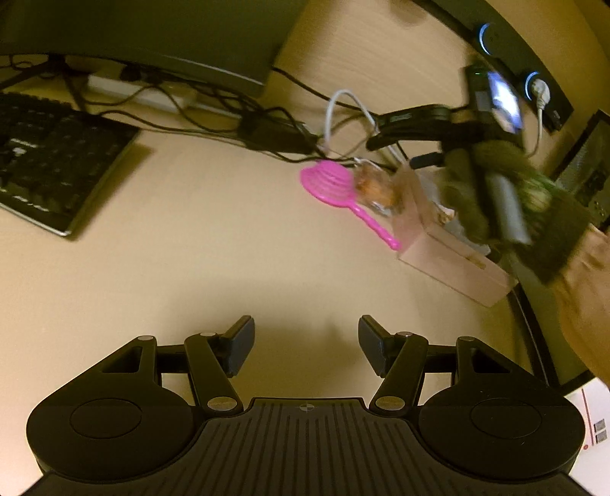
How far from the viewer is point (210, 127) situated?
0.354 meters

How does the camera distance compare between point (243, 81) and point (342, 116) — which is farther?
point (342, 116)

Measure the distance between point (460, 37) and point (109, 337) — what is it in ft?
1.838

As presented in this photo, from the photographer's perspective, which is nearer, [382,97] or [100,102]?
[100,102]

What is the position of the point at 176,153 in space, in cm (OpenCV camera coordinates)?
(-14.4, -12.5, 29.6)

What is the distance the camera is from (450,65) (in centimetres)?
33.8

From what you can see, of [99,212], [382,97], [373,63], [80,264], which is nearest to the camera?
[80,264]

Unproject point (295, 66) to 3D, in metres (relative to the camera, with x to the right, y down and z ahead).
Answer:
(-0.009, -0.288, 0.359)

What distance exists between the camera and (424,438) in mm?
51

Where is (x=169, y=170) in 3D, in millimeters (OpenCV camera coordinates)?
(-139, -96, 273)

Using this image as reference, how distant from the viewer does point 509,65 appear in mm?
299

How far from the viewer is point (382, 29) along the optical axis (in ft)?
1.012

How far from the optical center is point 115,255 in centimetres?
19.0

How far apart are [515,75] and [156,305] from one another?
0.592 meters

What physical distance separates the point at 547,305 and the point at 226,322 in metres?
0.505

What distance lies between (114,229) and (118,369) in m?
0.170

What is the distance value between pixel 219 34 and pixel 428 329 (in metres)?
0.383

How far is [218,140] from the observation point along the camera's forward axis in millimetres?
347

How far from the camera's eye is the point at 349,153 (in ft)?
1.544

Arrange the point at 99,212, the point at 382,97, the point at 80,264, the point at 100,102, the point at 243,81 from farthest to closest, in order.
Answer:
the point at 382,97
the point at 100,102
the point at 243,81
the point at 99,212
the point at 80,264

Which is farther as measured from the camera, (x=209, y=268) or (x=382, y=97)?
(x=382, y=97)

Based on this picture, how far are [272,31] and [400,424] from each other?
1.044ft

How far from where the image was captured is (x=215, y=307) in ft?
0.675
